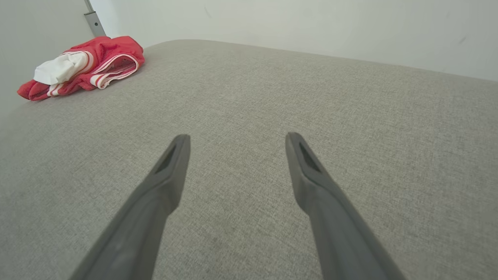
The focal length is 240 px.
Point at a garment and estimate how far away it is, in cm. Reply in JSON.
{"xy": [114, 58], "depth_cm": 36.4}
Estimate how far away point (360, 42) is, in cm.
48.2
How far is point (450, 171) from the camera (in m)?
0.155
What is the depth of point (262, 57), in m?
0.372
